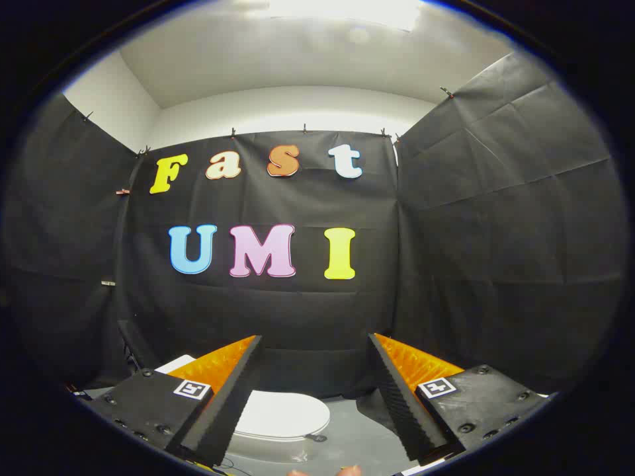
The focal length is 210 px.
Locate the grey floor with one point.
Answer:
(352, 436)

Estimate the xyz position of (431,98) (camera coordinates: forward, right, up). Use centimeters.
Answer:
(166.2, 133.0, 188.8)

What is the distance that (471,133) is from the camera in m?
0.645

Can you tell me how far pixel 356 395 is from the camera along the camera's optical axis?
1.021m

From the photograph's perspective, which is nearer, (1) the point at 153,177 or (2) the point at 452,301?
(2) the point at 452,301

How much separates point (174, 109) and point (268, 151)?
154.3 cm

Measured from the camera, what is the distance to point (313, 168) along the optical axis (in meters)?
1.244

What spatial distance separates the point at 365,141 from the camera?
4.276 feet

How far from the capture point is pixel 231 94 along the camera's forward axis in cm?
150.2

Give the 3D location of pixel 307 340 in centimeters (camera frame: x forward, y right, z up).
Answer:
(106.4, -5.5, -66.1)

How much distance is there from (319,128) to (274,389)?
2.098m

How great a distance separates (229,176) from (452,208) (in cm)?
126.8

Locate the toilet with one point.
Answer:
(280,423)

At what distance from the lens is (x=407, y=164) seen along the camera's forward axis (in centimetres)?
112.4

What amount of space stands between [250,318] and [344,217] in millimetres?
844

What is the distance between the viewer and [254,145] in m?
1.270

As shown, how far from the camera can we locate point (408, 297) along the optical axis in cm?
102.5

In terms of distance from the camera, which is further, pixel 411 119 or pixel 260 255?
pixel 411 119

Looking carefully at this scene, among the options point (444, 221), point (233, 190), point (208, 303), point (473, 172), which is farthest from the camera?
point (233, 190)
